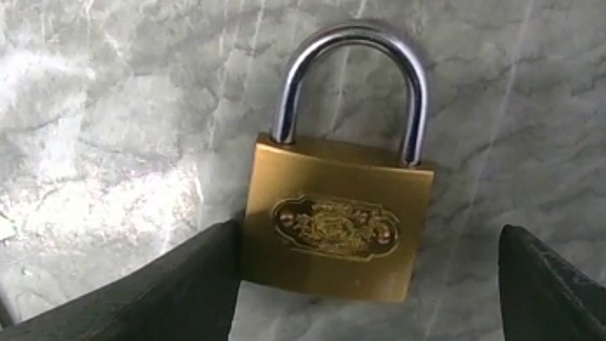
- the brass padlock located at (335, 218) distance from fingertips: 0.4 in.
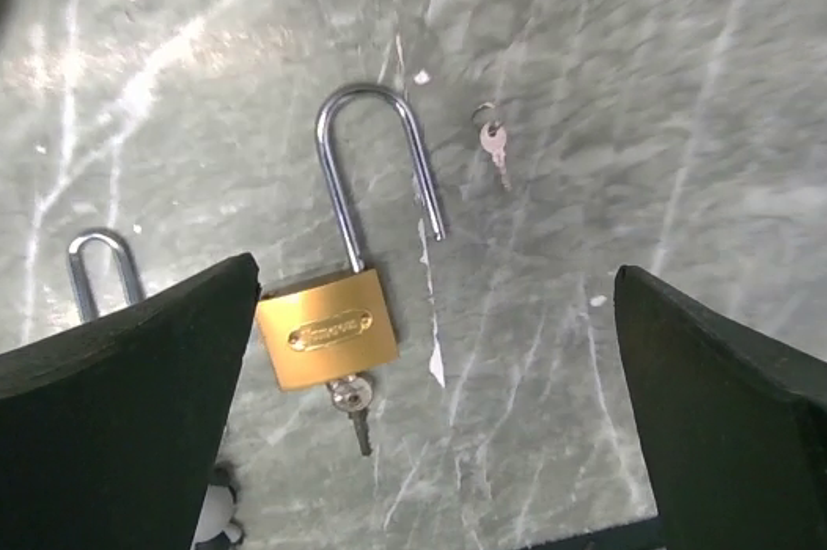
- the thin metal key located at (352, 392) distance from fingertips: 6.7 in.
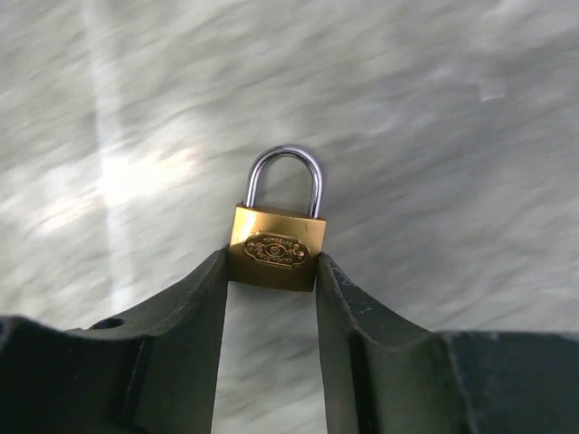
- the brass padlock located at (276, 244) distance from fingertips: 0.5 in.
